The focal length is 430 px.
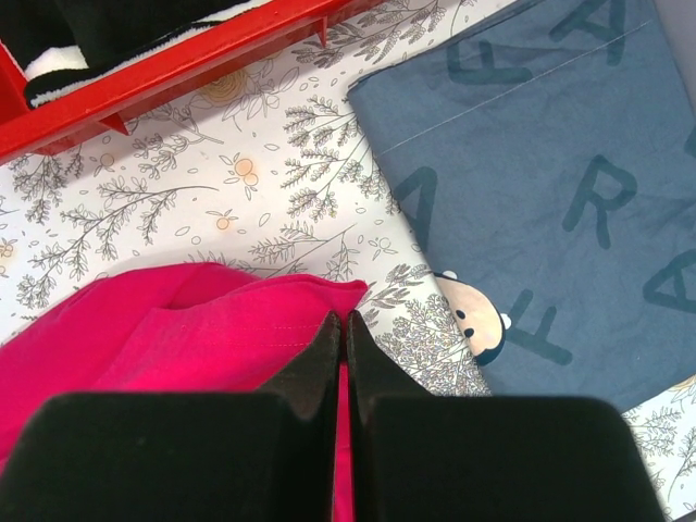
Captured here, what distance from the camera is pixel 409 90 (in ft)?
0.90

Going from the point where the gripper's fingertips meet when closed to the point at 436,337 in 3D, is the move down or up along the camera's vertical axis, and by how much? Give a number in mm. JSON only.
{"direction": "down", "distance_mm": 35}

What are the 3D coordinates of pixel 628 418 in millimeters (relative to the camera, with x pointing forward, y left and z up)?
(335, -222, -121)

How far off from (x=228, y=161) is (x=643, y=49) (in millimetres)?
292

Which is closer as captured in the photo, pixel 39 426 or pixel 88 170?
pixel 39 426

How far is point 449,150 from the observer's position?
0.909ft

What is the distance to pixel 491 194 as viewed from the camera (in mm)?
279

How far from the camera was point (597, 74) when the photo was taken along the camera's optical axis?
0.931ft

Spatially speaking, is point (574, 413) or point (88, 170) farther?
point (88, 170)

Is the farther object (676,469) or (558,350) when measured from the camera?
(676,469)

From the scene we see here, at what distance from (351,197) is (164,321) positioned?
0.487 feet

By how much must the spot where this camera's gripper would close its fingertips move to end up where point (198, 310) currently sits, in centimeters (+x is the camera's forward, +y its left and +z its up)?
(6.4, 7.4, -0.3)

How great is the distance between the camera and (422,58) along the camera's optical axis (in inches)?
11.03

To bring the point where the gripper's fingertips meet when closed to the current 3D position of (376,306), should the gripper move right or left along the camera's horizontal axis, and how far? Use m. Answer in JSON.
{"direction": "right", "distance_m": 0.022}

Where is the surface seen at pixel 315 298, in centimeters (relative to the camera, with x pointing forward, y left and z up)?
(17.0, 1.3, -1.3)

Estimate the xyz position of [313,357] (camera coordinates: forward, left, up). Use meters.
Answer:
(0.101, 0.008, -0.022)

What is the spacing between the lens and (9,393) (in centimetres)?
26.4

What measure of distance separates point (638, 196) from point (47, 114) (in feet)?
1.21

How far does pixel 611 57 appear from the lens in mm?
284

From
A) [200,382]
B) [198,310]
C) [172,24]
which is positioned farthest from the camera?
[172,24]

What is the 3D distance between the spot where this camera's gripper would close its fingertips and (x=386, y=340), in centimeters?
17.6

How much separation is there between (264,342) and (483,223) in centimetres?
17.6

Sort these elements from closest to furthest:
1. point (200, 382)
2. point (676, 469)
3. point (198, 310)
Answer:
point (200, 382), point (198, 310), point (676, 469)

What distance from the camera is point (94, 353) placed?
0.26m

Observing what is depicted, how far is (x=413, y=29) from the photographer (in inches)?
11.71

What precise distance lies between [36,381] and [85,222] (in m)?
0.11

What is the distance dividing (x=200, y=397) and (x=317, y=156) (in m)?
0.28
